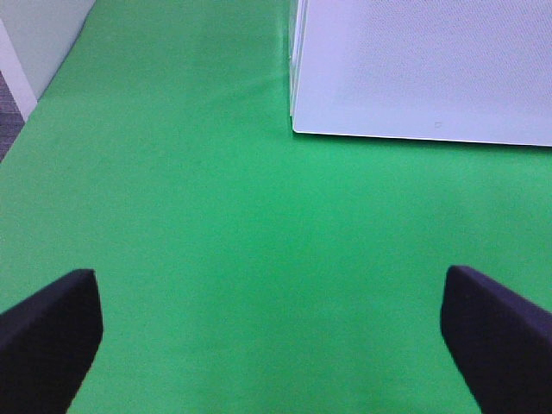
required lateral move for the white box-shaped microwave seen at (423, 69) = Right.
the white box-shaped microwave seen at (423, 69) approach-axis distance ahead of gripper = 37.5 centimeters.
